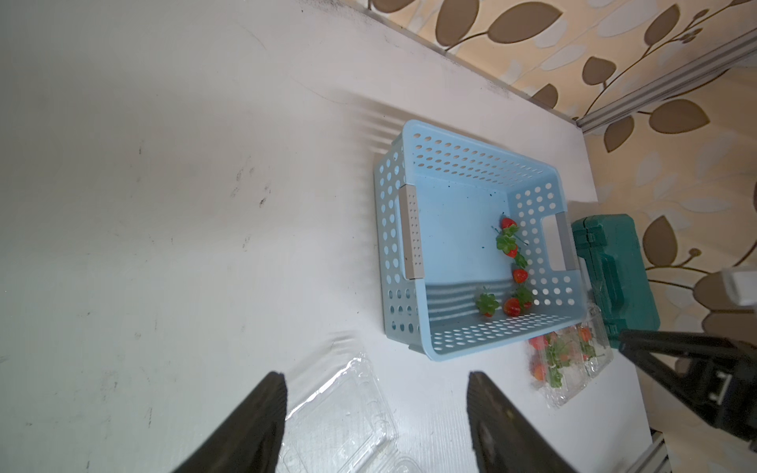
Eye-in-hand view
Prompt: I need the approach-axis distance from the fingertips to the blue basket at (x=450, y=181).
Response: ~32.4 cm.

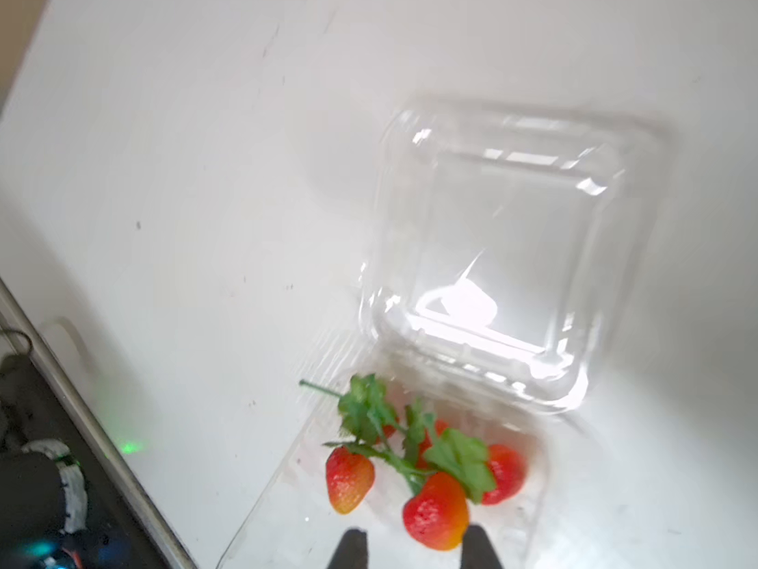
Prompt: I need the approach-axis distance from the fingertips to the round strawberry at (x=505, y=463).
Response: ~7.1 cm.

